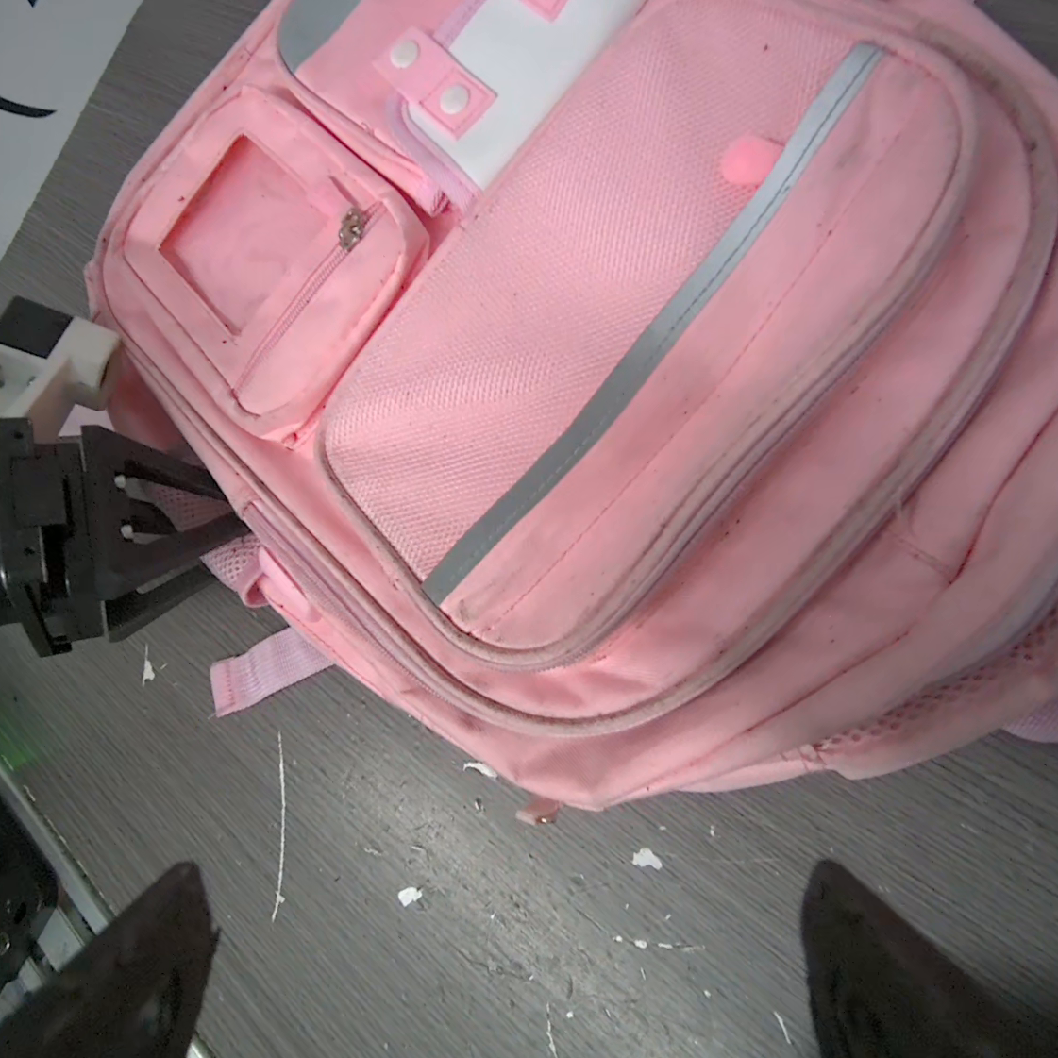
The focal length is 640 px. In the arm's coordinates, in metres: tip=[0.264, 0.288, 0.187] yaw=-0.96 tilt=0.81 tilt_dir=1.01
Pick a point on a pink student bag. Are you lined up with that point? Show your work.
Pink student bag: at (625, 291)
Where the gripper would land if lowered vertically: (635, 800)
Offset right in the picture: about 0.011 m
Offset up in the picture: about 0.139 m
Picture right, in the arm's axes = (cos(yaw), sin(yaw)) = (cos(-0.96), sin(-0.96)) = (0.574, -0.819)
Picture up, in the arm's axes = (-sin(yaw), cos(yaw)) = (0.819, 0.574)
Move = offset right * picture right + offset up * picture up = 0.011 * (0.574, -0.819) + 0.139 * (0.819, 0.574) = (0.120, 0.071) m
Target = tip + move = (0.264, 0.288) + (0.120, 0.071) = (0.384, 0.359) m
Distance to move = sqrt(0.120^2 + 0.071^2) = 0.139 m
Lined up (within 0.02 m)? 0.139 >= 0.02, so no
